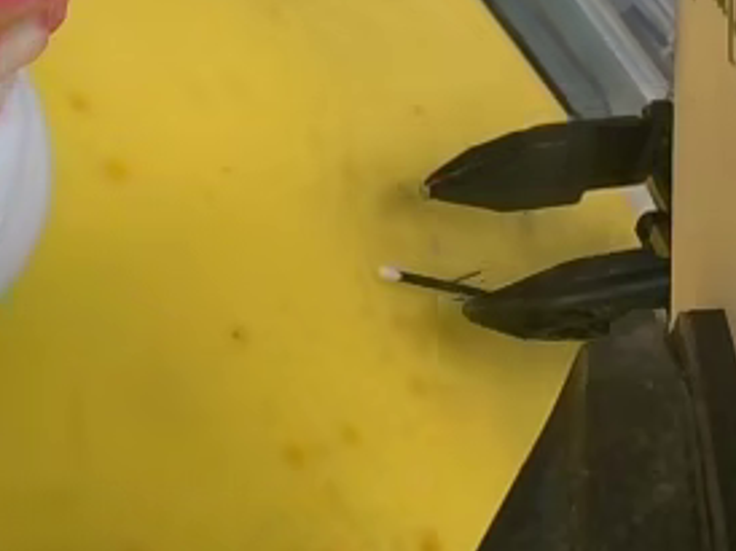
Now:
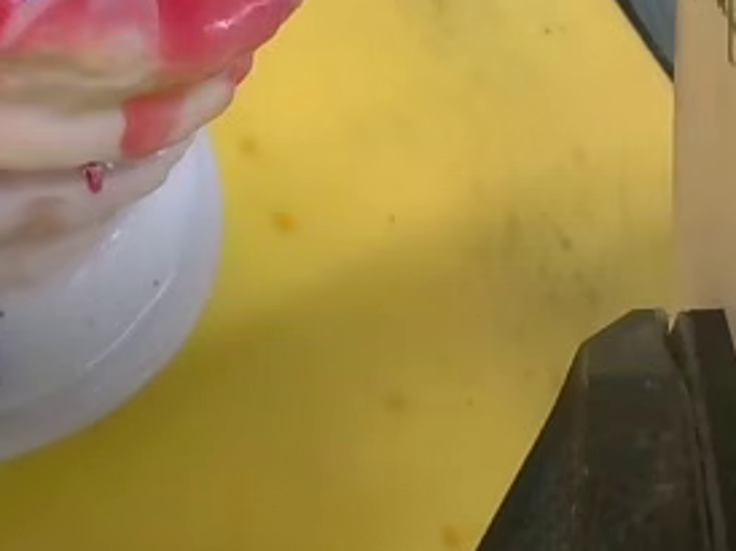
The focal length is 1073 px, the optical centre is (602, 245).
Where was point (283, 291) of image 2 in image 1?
[117, 235]
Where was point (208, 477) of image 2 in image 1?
[47, 400]
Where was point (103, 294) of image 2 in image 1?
out of view
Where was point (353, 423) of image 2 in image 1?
[191, 353]
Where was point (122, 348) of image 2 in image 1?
out of view
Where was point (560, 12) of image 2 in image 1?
out of view
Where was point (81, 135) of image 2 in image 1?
out of view
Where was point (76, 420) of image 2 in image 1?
out of view
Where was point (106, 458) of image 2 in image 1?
out of view
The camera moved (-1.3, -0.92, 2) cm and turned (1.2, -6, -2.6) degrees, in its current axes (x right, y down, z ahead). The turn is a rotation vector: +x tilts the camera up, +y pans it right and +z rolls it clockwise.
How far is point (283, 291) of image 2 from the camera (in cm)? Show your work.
Match in image 1: (117, 235)
Lens distortion: small
Corrected for the turn = (117, 235) rotated by (-1.2, 6, 2.6) degrees = (247, 239)
Disparity in y = 239 - 291 = -52 px
Pixels from centre = 239 - 245 = -6 px
Depth = (focal length * move down - pixels from centre * move ahead) / disparity = (1073 * (-0.92) - (-6) * 2) / (-52) = (-987.16 - (-12)) / (-52) = -975.16 / (-52) = 18.8 cm
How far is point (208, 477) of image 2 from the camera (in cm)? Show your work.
Match in image 1: (47, 400)
Lens distortion: small
Corrected for the turn = (47, 400) rotated by (-1.2, 6, 2.6) degrees = (175, 393)
Disparity in y = 393 - 477 = -84 px
Pixels from centre = 393 - 245 = 148 px
Depth = (focal length * move down - pixels from centre * move ahead) / disparity = (1073 * (-0.92) - 148 * 2) / (-84) = (-987.16 - 296) / (-84) = -1283.16 / (-84) = 15.3 cm
